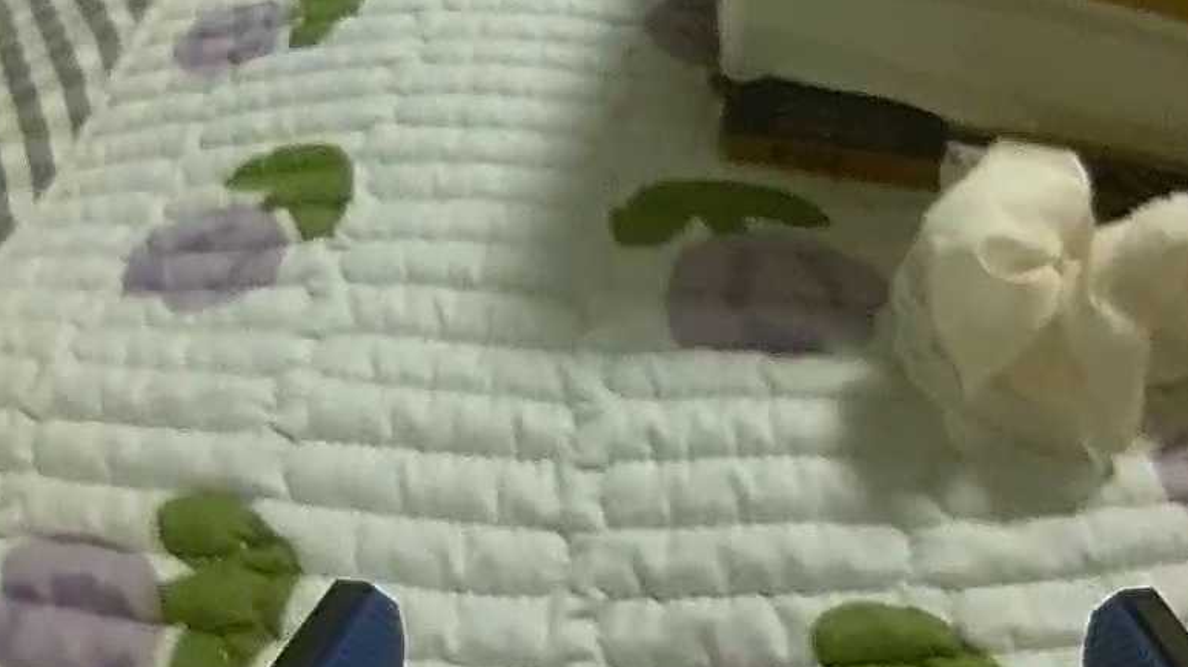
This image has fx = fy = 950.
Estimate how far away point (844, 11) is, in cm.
20.9
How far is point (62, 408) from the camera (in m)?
0.177
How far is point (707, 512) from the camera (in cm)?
17.7
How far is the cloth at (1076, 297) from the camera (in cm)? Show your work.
Physical span ≈ 5.4 cm
Opposite edges: (973, 170), (1149, 386)
Span in the image = √((1149 - 973)² + (386 - 170)²) = 279 px
Distance from the camera = focal length × physical span / span in the image = 950 × 5.4 / 279 = 18.4 cm
